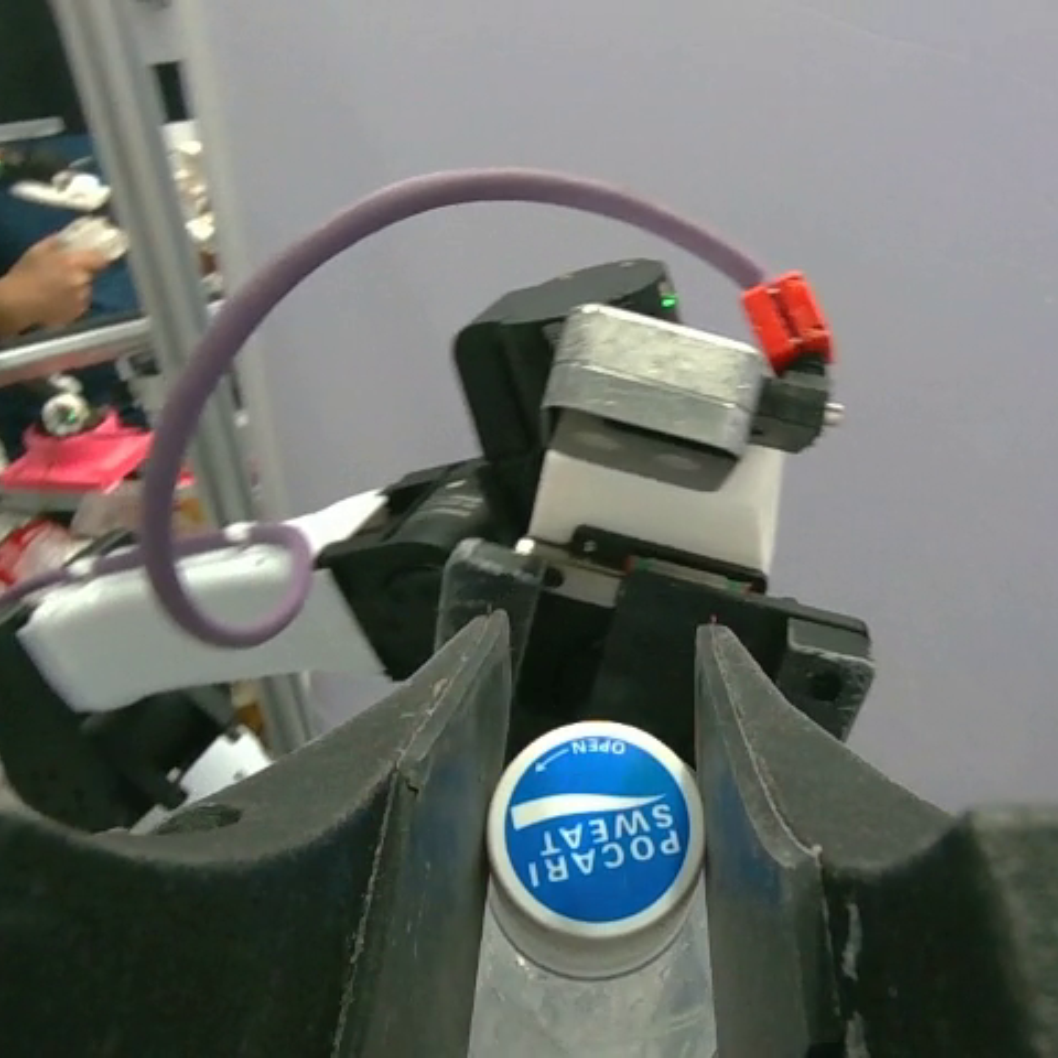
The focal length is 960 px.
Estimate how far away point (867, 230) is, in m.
0.585
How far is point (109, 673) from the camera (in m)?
0.418
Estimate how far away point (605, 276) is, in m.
0.295
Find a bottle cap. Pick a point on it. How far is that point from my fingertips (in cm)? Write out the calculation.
Where the fingertips would meet: pixel (601, 645), depth ≈ 14.9 cm
Bottle cap: pixel (598, 816), depth ≈ 12.4 cm
Forward = object depth − fingertip depth = 12.4 − 14.9 = -2.5 cm
Right of the fingertips ≈ 0.0 cm
Down from the fingertips ≈ 1.9 cm
Straight-line distance = √(forward² + right² + down²) = √((-2.5)² + 0.0² + 1.9²) = 3.1 cm
